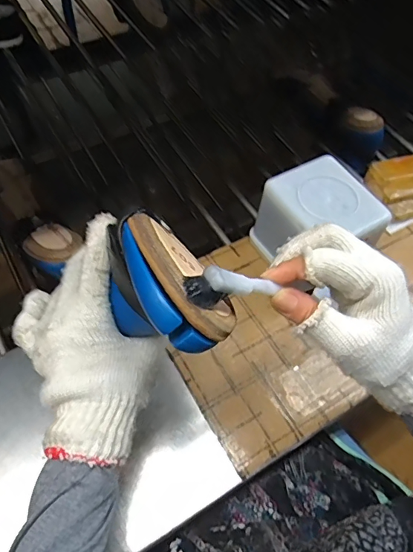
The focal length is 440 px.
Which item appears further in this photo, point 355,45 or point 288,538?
point 355,45

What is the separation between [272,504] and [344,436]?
15.1 centimetres

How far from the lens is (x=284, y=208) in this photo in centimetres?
46.4

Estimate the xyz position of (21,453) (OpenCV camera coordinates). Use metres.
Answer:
(-0.177, 0.169, 0.418)

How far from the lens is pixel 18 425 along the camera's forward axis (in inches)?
16.97

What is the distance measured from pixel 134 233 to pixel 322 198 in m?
0.28

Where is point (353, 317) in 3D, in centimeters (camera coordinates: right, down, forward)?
(9.6, 2.7, 28.7)

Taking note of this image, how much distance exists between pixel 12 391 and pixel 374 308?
359 mm

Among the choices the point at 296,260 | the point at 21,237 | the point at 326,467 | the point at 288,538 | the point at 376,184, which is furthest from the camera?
the point at 376,184

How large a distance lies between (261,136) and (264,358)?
1.650 ft

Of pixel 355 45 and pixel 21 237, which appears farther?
pixel 355 45

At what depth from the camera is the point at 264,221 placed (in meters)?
0.51

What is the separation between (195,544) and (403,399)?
24.9 centimetres

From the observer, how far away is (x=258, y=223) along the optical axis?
0.53 m

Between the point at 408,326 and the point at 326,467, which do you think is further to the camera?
the point at 326,467

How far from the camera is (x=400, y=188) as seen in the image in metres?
0.59

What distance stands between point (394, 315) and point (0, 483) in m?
0.37

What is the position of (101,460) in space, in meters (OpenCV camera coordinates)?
(-0.070, 0.122, 0.290)

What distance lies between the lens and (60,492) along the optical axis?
283 millimetres

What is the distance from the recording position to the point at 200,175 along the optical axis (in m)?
1.04

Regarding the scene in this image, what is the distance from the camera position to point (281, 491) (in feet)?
1.46

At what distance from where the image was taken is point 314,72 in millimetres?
785

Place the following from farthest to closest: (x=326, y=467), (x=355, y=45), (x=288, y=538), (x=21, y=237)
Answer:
(x=355, y=45) > (x=21, y=237) > (x=326, y=467) > (x=288, y=538)
